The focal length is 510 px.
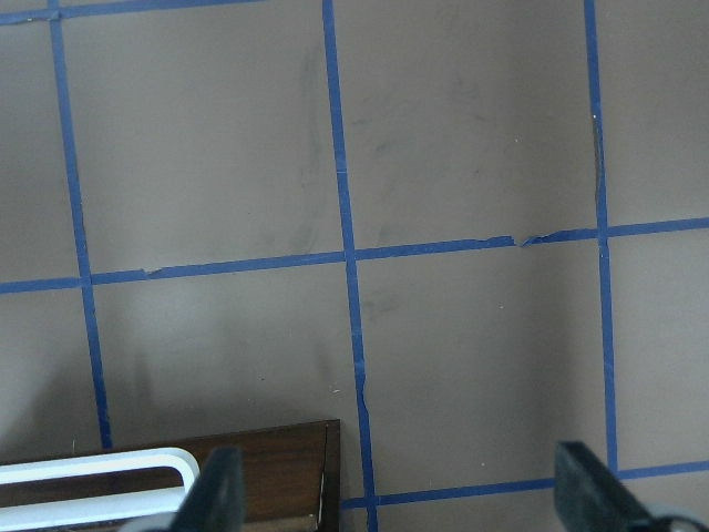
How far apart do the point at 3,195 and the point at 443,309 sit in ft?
1.37

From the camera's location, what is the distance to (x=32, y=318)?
0.47 metres

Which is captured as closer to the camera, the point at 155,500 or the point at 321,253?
the point at 155,500

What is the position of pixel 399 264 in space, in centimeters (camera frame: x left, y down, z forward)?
(-3.6, 0.2, 48.0)

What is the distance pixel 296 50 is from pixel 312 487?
0.36 m

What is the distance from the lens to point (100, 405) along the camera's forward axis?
48.2 centimetres

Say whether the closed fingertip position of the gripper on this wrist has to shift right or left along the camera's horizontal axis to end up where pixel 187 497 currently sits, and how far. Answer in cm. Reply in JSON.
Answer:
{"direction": "left", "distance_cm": 5.0}

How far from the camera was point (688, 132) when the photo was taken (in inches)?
18.82

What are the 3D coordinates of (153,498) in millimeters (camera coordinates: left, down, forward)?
(133, 151, 326)

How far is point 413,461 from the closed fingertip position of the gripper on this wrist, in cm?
36.3

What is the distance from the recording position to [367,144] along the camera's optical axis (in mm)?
471

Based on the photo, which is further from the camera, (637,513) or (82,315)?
(82,315)

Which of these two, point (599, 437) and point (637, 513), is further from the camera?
point (599, 437)

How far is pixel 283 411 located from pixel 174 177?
24.1cm

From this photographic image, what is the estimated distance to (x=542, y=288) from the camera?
48.6 centimetres

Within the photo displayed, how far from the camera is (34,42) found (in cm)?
45.5

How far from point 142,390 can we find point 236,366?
91 mm

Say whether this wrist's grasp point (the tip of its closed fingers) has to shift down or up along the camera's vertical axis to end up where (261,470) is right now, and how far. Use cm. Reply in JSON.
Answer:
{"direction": "down", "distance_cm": 9.3}

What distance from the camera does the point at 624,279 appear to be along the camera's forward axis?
1.601 ft

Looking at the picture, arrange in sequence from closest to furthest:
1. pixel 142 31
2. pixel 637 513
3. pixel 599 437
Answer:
pixel 637 513 < pixel 142 31 < pixel 599 437

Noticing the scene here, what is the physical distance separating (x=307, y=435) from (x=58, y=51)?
408 mm

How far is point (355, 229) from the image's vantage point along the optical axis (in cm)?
47.7

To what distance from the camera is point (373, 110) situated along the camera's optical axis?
1.537ft

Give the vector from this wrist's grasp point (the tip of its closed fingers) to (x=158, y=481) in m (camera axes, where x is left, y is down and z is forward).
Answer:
(0.168, 0.110, 0.237)

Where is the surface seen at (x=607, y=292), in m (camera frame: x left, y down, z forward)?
(-0.235, 0.028, 0.488)

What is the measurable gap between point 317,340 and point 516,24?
0.34 meters

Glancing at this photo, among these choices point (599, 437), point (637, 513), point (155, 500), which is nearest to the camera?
point (637, 513)
